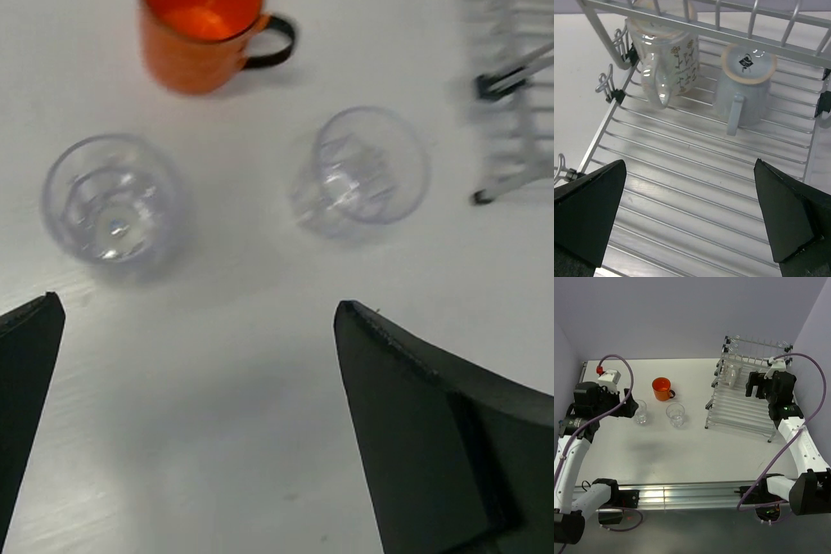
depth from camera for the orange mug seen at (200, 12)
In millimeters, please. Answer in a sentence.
The camera is 415 mm from the orange mug seen at (200, 12).

